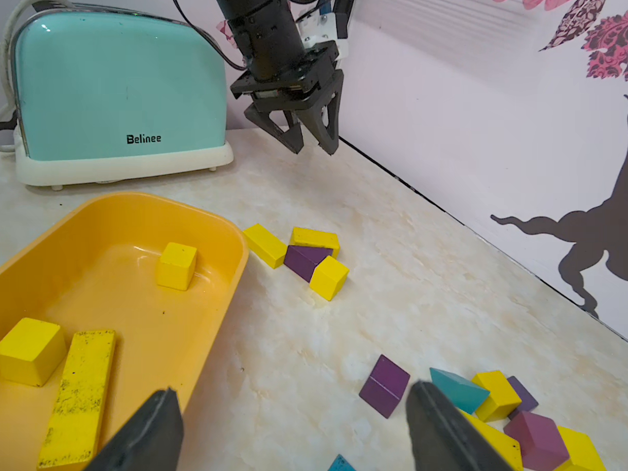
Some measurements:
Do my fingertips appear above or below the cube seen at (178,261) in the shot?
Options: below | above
below
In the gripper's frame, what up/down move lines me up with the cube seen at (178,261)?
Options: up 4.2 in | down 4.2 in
down 4.2 in
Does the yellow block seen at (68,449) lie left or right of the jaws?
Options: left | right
left
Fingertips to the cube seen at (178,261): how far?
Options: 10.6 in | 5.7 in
10.6 in
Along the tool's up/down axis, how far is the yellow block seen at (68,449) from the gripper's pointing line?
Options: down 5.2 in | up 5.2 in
down 5.2 in
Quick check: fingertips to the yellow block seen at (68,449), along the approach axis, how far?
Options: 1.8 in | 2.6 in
2.6 in
